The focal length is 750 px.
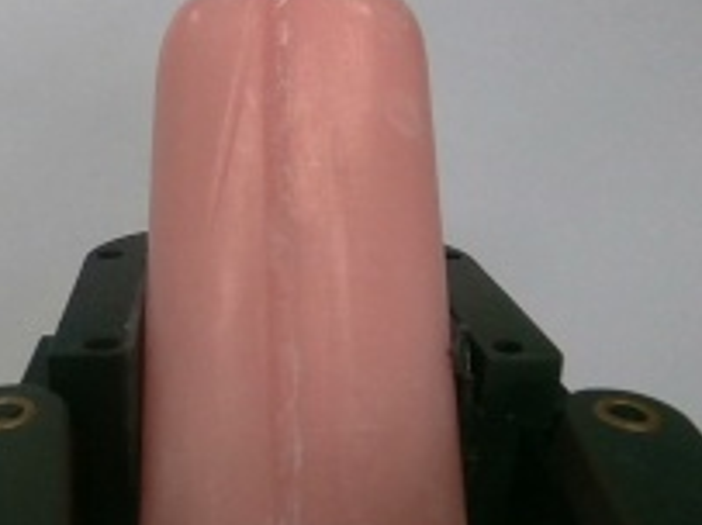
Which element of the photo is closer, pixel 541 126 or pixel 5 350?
pixel 5 350

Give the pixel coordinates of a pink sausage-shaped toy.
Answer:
[288,350]

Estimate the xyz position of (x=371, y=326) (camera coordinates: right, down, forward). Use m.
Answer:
(0.002, 0.007, 0.078)

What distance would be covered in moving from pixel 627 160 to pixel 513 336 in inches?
6.57

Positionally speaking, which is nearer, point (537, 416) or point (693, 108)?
point (537, 416)

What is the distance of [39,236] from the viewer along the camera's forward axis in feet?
0.616

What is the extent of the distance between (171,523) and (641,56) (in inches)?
9.08

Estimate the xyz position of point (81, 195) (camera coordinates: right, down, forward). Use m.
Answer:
(-0.073, -0.018, 0.195)

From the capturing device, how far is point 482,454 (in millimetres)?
84

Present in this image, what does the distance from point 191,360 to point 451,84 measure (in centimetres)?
17.8

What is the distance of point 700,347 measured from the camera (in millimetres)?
216

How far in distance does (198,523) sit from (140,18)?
0.189 metres

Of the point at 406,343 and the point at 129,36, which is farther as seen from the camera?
the point at 129,36

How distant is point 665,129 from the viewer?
0.806 feet

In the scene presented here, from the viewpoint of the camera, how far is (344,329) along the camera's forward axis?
7.6 cm

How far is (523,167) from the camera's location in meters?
0.229

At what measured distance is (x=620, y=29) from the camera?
0.259m

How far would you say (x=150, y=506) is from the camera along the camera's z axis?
0.074 meters
